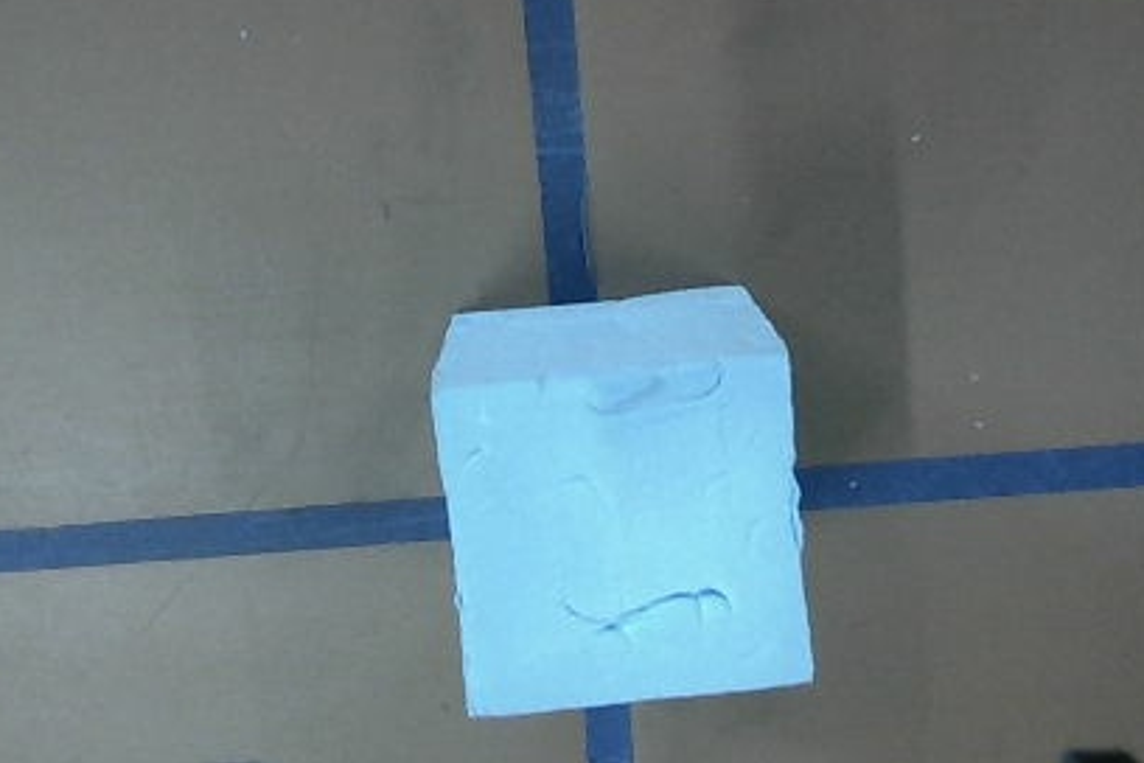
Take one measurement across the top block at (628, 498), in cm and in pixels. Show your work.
Physical span: about 5.7 cm
Edge pixels: (449, 518), (795, 481)
Apparent span = sqrt((795 - 449)^2 + (518 - 481)^2) = 348 px
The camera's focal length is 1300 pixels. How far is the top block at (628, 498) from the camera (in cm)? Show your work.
Distance = focal length * physical span / apparent span = 1300 * 5.7 / 348 = 21.3 cm
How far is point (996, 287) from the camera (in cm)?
26.5
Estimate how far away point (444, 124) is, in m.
0.26
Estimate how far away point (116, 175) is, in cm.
26.2
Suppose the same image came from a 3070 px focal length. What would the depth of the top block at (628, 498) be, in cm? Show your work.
Distance = focal length * physical span / apparent span = 3070 * 5.7 / 348 = 50.3 cm
